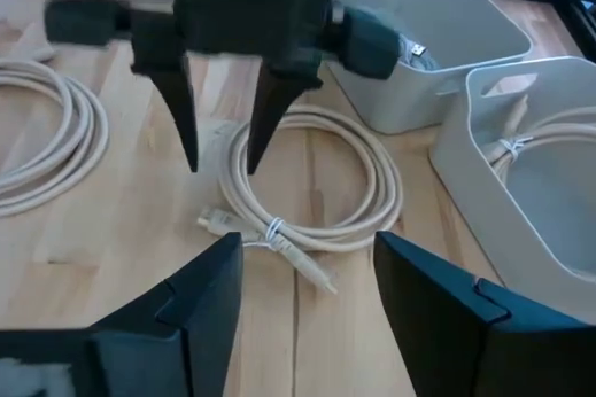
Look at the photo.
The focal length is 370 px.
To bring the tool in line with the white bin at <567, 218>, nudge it right.
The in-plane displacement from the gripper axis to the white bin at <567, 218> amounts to 9.0 inches right and 3.0 inches down.
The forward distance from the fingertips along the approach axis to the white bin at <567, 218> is 7.3 inches.
